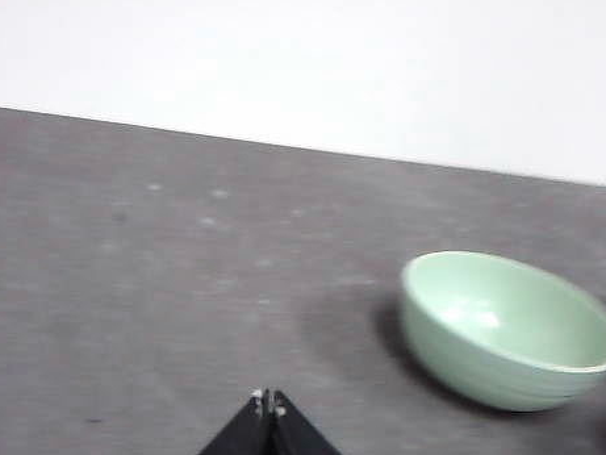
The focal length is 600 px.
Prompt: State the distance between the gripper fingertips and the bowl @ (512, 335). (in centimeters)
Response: about 34.4 cm

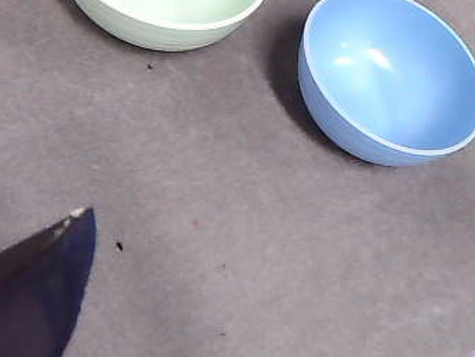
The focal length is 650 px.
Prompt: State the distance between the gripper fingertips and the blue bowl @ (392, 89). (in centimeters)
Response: about 36.2 cm

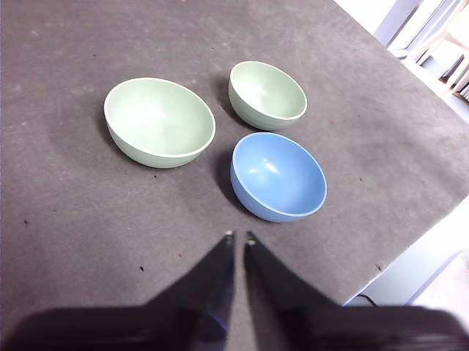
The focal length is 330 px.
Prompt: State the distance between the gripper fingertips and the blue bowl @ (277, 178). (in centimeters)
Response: about 36.9 cm

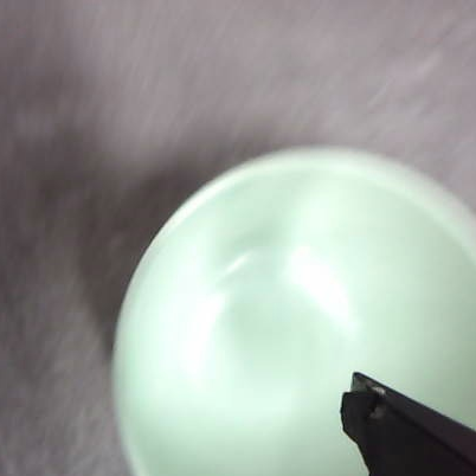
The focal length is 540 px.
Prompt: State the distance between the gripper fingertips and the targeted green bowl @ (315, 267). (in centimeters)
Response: about 10.6 cm

